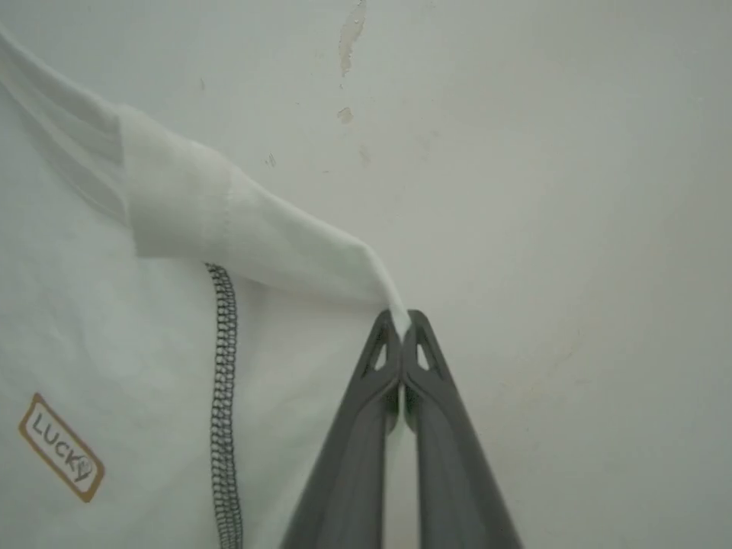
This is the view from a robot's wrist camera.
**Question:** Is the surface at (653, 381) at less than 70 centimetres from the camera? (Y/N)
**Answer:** Y

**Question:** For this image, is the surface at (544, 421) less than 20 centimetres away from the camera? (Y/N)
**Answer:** N

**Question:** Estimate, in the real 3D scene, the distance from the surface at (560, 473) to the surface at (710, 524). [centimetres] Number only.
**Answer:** 16.1

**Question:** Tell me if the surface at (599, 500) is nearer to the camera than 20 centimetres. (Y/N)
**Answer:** N

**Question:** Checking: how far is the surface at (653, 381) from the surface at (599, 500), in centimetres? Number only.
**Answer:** 14.4

